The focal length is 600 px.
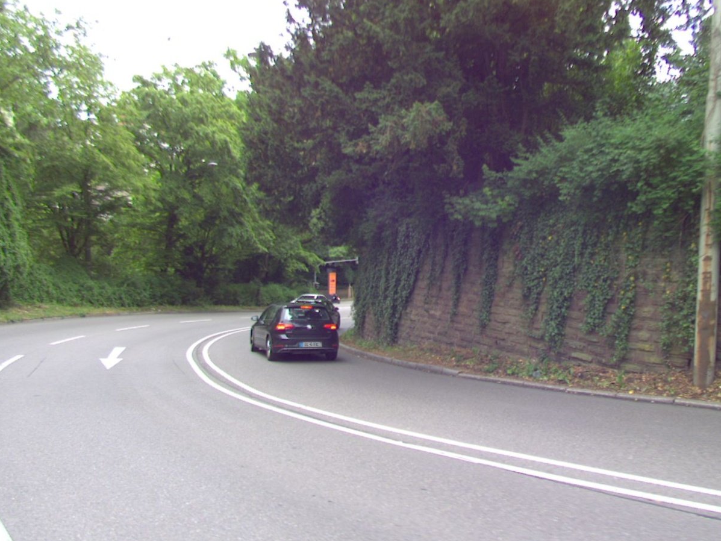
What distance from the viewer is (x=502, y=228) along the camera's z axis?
1246cm

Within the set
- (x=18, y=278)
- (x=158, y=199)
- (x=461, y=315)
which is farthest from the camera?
(x=158, y=199)

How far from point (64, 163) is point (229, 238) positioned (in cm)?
976

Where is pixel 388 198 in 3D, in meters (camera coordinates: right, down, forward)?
(0.85, -2.03, 17.47)

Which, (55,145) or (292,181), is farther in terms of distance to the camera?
(55,145)

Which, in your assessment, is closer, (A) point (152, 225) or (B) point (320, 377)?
(B) point (320, 377)

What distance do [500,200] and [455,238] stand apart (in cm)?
211

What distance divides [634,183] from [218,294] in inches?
1504

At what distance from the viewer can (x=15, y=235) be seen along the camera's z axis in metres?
25.8

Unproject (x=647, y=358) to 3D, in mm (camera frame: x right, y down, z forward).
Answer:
(4779, 1422, 9562)

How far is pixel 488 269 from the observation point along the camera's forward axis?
41.4 ft

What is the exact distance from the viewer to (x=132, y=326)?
27.0m

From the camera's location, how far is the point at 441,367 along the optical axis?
42.6ft

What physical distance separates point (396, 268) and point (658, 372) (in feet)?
27.0

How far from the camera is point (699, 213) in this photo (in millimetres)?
8877

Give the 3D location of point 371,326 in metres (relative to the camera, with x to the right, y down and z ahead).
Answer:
(0.38, 1.71, 18.94)

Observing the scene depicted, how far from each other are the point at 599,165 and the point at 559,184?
2.55 ft

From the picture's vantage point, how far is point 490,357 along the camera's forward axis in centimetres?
1226

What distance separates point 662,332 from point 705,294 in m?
1.06

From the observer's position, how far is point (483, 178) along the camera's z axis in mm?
13892

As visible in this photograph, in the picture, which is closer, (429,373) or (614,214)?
(614,214)

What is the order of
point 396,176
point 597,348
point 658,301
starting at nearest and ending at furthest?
point 658,301 < point 597,348 < point 396,176

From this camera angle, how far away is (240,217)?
1572 inches
